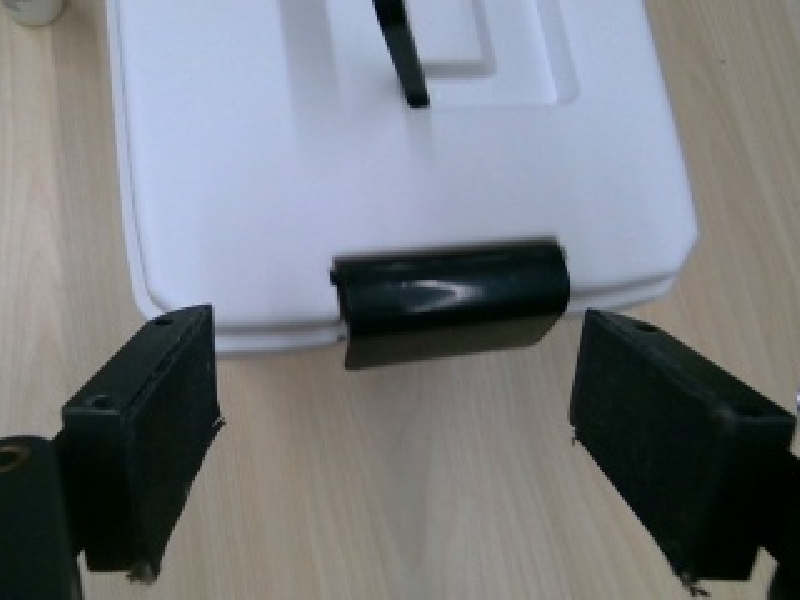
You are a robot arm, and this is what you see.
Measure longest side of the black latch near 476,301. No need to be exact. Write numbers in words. Seven centimetres.
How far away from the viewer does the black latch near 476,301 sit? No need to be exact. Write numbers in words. Sixteen centimetres.
